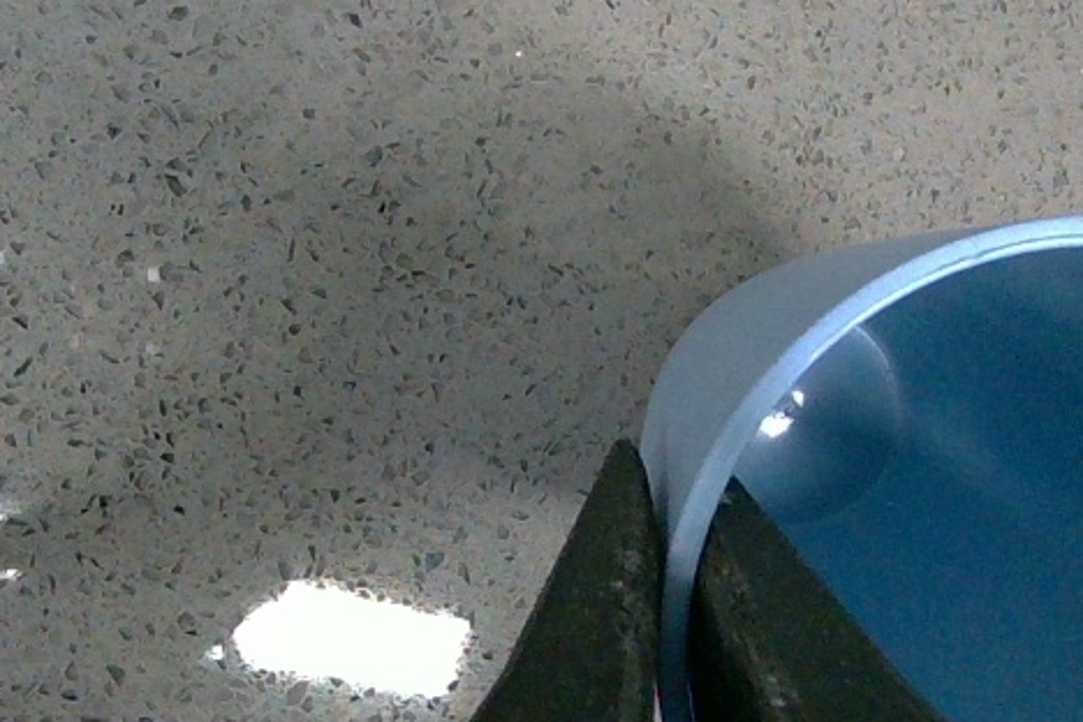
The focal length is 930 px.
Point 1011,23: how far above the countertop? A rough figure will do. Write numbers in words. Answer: Zero centimetres
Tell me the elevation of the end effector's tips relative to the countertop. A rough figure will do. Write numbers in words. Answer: Eight centimetres
